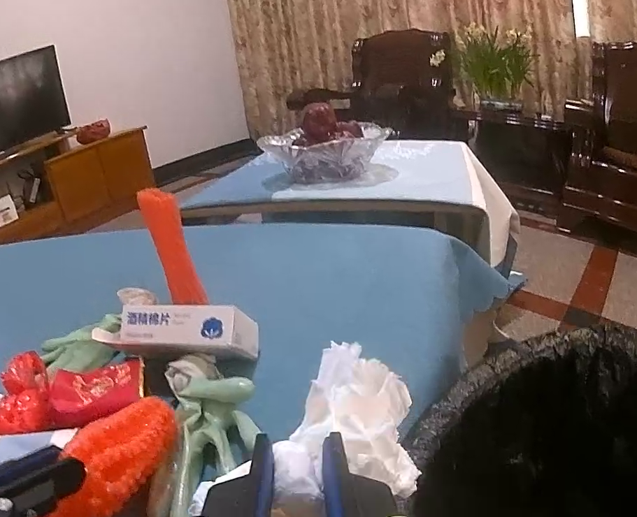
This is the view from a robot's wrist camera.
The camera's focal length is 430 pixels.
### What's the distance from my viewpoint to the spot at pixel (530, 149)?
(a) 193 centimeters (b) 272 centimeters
a

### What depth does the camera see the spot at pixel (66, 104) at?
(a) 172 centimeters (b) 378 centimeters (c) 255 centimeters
c

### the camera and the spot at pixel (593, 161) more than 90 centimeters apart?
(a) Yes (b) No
a

